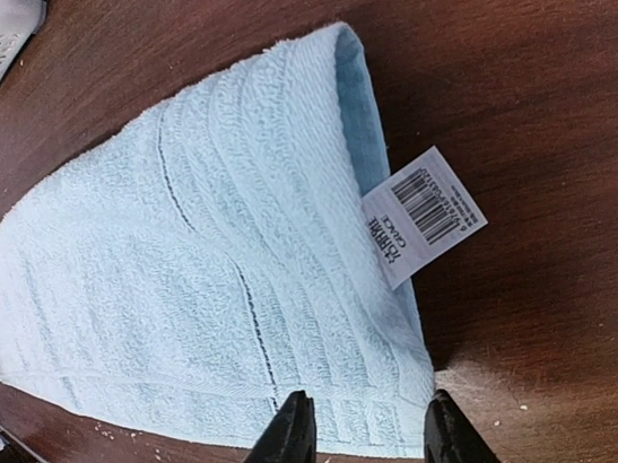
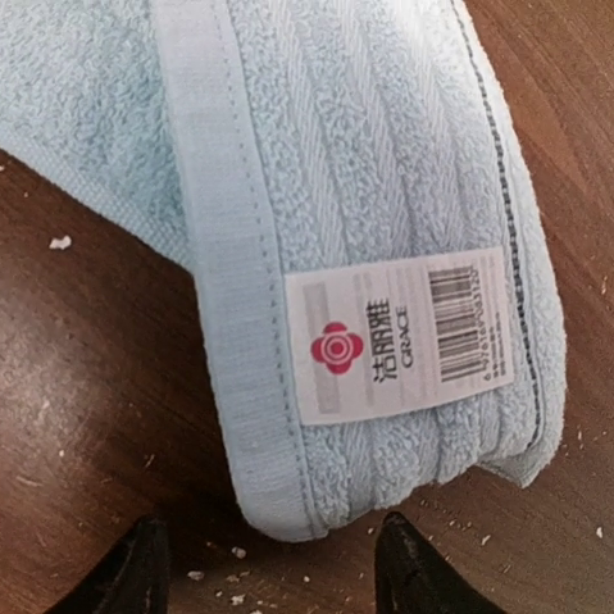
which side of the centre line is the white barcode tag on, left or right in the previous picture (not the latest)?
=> right
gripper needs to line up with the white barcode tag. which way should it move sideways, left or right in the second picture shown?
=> right
